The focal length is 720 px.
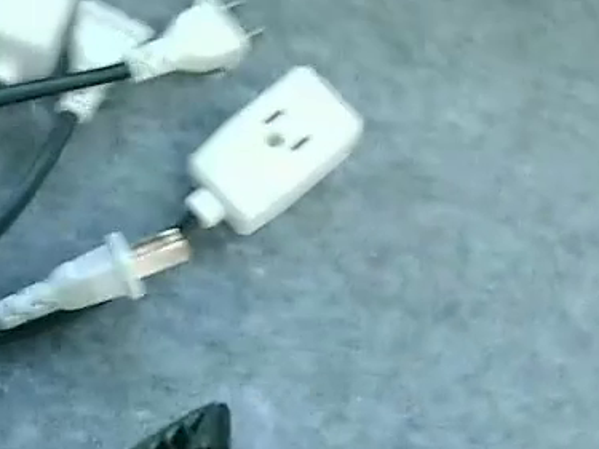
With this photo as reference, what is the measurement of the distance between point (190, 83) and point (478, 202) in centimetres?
10.3

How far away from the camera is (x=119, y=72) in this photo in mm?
217

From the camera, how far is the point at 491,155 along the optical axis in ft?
0.829

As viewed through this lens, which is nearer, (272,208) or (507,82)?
(272,208)

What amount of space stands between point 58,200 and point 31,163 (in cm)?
1.4

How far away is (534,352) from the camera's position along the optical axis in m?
0.234

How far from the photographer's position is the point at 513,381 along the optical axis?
0.229 m

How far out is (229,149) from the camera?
0.211 meters

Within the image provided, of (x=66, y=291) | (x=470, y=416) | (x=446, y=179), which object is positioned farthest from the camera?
(x=446, y=179)

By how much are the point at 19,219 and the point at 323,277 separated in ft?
0.300

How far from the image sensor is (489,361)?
229 mm

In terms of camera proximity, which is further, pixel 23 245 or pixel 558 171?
pixel 558 171

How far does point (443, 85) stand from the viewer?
25.7 centimetres

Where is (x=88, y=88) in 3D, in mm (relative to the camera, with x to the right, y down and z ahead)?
(-63, -41, 219)

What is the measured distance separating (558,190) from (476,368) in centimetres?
7.2

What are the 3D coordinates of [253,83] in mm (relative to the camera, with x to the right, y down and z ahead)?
(-15, -46, 240)

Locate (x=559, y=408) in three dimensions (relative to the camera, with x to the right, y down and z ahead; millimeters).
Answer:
(84, 59, 230)

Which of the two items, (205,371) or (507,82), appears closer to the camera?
(205,371)

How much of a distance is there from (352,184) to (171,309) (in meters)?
0.072

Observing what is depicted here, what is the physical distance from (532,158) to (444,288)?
0.060m

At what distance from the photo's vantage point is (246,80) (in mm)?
240

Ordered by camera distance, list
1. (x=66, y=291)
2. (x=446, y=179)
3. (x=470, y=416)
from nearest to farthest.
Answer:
(x=66, y=291), (x=470, y=416), (x=446, y=179)

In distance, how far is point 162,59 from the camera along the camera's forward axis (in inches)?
8.83
